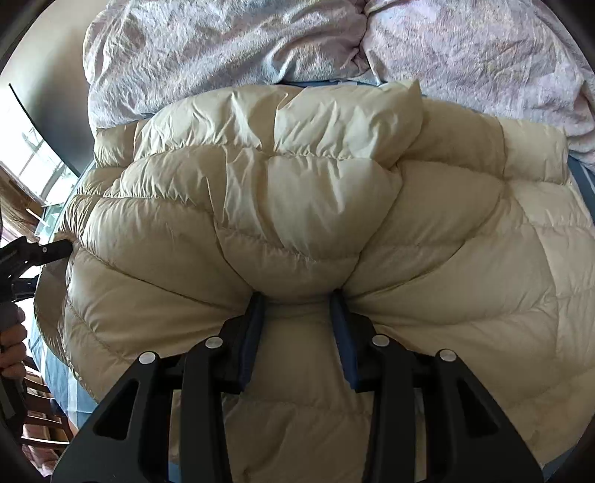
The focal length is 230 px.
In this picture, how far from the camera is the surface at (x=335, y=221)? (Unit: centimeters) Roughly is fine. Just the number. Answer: 9
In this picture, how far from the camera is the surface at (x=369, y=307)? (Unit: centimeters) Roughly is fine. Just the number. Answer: 10
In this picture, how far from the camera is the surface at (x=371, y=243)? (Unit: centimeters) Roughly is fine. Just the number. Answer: 10
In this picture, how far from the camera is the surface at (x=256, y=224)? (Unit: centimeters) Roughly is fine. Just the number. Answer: 10
